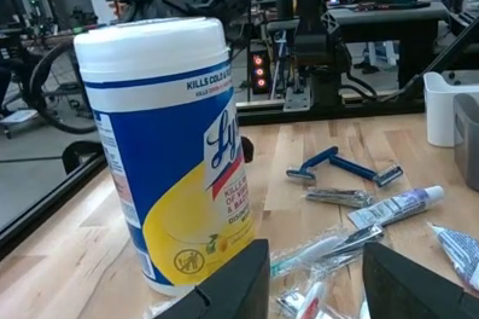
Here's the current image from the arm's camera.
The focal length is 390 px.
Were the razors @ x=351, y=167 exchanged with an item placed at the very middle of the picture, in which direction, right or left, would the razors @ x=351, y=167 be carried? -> left
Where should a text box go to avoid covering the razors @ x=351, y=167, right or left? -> left
